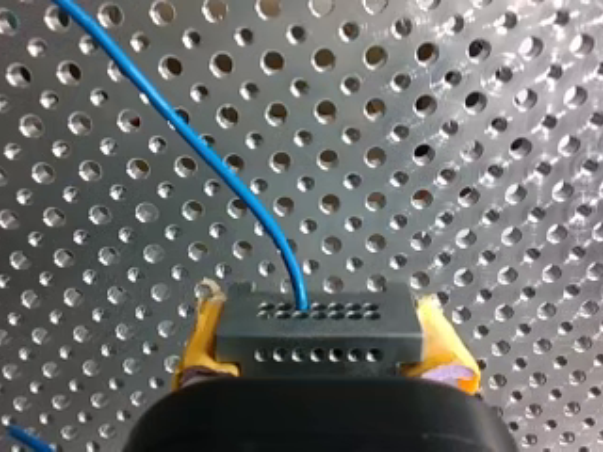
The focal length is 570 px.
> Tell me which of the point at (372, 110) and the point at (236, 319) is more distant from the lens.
the point at (372, 110)
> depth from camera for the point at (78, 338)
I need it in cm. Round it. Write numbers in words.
twenty-seven centimetres
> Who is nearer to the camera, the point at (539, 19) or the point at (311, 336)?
the point at (311, 336)
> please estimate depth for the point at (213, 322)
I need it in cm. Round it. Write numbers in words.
twelve centimetres
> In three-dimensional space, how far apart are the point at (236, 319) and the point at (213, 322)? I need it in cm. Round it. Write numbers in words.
one centimetre
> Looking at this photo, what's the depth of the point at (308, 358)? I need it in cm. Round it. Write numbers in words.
eleven centimetres
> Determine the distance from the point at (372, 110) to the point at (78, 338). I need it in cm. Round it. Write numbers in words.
seventeen centimetres
